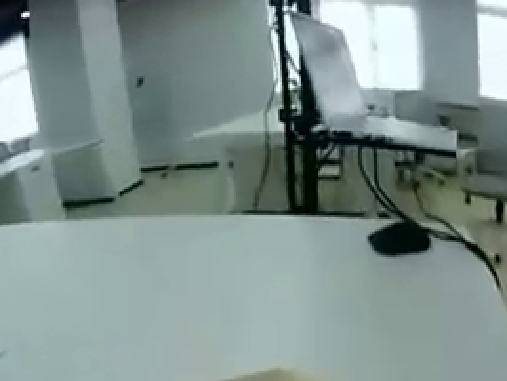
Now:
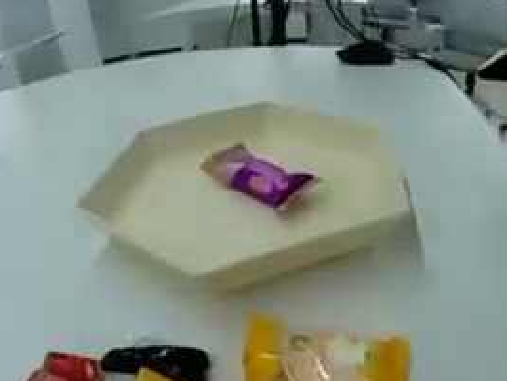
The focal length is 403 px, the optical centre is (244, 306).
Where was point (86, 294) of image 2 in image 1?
out of view
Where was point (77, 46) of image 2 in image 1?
[116, 156]
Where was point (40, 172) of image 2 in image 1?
out of view
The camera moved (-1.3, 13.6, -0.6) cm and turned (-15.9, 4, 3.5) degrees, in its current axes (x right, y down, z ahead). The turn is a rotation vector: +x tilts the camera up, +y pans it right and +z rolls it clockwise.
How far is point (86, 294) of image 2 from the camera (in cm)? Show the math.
Match in image 1: out of view, so can't triangulate
Estimated depth ~ 22.1 cm
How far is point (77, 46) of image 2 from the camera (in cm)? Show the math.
Match in image 1: (116, 156)
Lens distortion: too large to triangulate
Estimated depth ~ 316.9 cm
